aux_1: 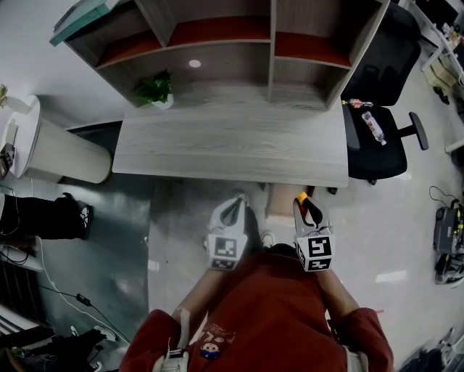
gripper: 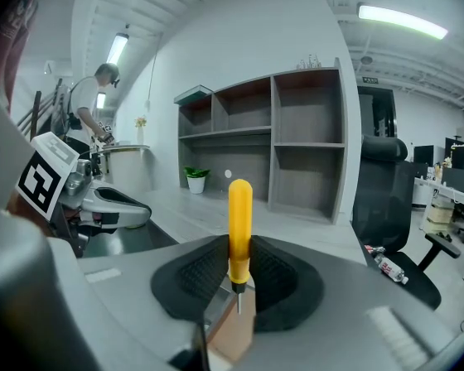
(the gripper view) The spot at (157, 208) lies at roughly 52.1 cm from the camera.
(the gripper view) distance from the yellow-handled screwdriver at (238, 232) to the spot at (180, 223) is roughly 37.7 cm
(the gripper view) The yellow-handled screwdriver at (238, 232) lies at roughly 10.6 cm from the camera.
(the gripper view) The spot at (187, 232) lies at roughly 37.3 cm from the camera.
